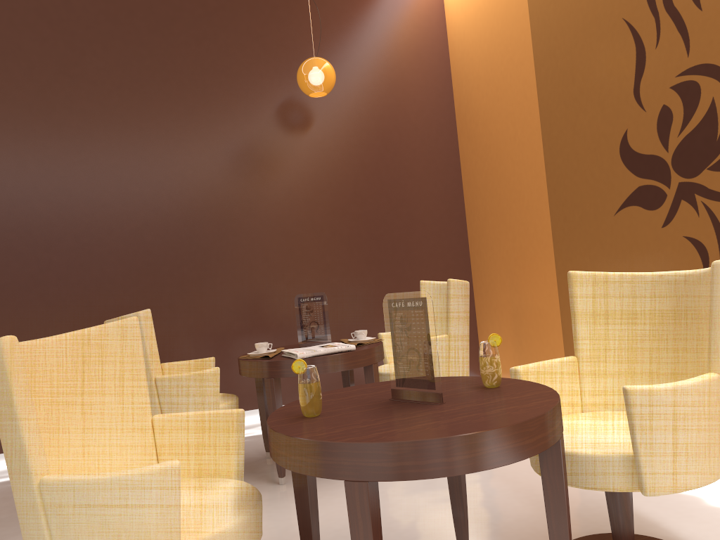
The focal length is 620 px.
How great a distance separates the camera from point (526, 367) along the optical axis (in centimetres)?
238

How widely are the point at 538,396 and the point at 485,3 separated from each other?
149 inches

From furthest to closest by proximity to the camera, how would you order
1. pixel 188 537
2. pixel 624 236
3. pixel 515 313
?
1. pixel 515 313
2. pixel 624 236
3. pixel 188 537

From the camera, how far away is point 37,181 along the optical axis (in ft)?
15.0

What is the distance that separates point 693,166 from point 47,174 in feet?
13.9

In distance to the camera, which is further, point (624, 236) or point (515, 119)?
point (515, 119)

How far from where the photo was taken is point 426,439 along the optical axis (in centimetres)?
146

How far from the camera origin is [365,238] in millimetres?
5360

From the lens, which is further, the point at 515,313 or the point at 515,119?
the point at 515,313

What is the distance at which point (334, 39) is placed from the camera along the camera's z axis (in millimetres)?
5368

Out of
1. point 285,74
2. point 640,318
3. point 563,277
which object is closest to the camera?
point 640,318

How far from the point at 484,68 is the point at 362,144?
1.19m

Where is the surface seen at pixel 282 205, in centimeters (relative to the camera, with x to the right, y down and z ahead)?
(-65, -54, 521)

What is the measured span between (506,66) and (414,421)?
3.50 meters

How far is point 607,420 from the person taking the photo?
2277 mm

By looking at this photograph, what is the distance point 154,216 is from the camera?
4.90 m

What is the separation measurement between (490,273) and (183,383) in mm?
2810

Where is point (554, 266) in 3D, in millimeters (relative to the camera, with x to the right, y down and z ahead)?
(1266, -25, 4061)

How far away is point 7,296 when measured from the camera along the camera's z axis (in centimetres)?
445

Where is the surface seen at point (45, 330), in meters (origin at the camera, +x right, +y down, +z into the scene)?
(-2.30, 0.44, 4.55)

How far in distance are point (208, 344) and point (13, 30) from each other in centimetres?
274

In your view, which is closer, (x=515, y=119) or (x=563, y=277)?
(x=563, y=277)

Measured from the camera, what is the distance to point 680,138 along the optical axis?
2814 mm
